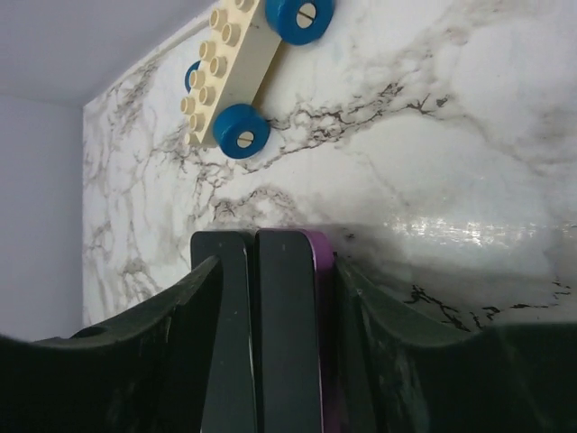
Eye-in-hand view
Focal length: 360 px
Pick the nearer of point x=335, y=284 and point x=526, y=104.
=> Point x=526, y=104
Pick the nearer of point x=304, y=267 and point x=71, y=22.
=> Point x=304, y=267
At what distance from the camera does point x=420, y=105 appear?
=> 4.9 inches
